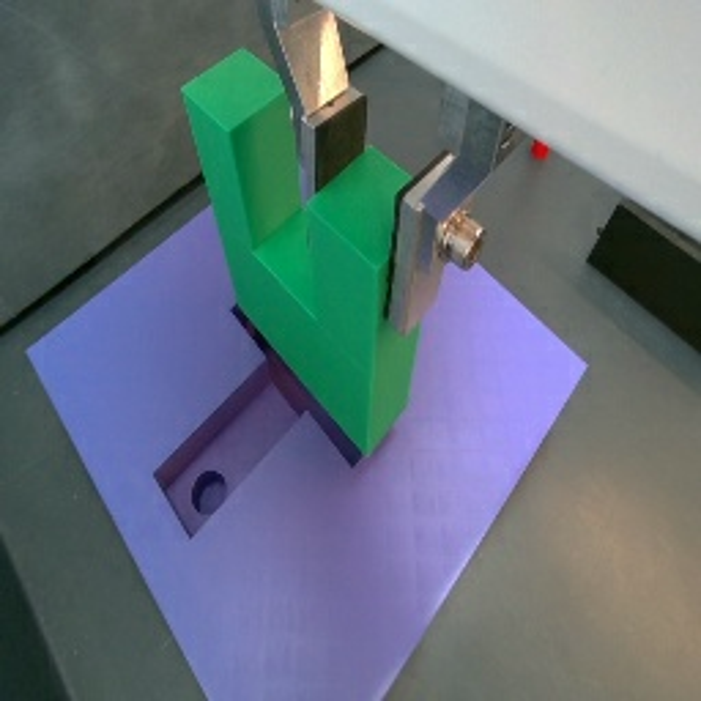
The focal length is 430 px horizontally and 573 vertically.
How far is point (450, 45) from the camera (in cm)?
7.2
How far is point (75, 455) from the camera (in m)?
0.27
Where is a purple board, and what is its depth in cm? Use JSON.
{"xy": [319, 579], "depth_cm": 19.7}
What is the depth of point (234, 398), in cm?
23.9
